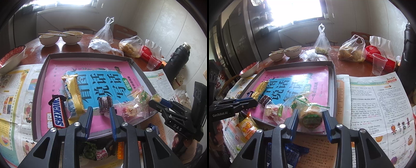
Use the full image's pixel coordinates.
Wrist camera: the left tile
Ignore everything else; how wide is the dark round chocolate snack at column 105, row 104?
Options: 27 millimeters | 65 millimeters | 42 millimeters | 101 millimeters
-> 27 millimeters
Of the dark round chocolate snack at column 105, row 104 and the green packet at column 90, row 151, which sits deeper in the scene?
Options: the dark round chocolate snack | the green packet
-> the dark round chocolate snack
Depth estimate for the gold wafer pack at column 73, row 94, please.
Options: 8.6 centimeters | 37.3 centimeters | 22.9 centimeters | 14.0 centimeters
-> 14.0 centimeters
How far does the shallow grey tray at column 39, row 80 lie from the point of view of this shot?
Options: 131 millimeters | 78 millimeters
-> 131 millimeters
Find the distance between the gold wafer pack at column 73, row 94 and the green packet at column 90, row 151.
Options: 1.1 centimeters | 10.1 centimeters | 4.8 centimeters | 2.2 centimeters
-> 10.1 centimeters
